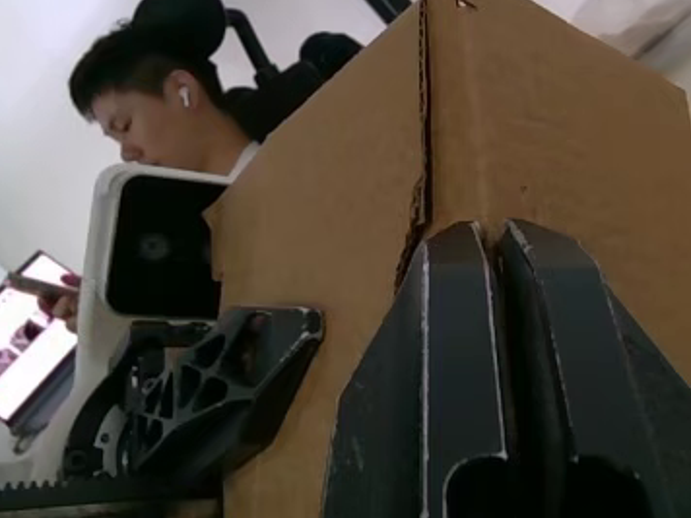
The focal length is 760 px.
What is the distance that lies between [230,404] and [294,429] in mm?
13

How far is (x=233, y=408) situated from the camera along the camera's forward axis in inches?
5.73

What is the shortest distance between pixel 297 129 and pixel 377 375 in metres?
0.103

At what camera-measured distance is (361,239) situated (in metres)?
0.126

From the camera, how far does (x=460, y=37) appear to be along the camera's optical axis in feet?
0.368

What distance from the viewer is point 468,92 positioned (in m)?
0.109

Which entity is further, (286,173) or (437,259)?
(286,173)

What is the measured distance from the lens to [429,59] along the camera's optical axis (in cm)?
11.6

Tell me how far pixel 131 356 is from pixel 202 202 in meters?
0.050

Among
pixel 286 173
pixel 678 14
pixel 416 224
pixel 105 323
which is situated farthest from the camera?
pixel 678 14

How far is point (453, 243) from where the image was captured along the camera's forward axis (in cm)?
9.0

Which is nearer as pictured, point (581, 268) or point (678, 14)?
point (581, 268)

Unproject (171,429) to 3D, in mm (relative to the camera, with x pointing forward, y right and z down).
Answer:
(161, -34, 34)

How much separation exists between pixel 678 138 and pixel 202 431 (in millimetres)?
109

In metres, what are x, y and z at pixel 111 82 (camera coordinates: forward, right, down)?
(1.020, -0.301, -0.232)

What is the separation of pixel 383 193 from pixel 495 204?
2.2 centimetres

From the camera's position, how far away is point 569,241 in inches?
3.42

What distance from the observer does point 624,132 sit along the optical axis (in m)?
0.129

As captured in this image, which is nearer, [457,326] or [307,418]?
[457,326]

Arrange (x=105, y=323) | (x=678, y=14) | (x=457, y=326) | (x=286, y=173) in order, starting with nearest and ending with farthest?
(x=457, y=326)
(x=286, y=173)
(x=105, y=323)
(x=678, y=14)

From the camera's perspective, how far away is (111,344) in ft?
0.735

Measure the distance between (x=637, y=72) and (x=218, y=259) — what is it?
0.394 ft

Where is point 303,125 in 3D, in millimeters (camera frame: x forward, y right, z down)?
(161, -8, -28)
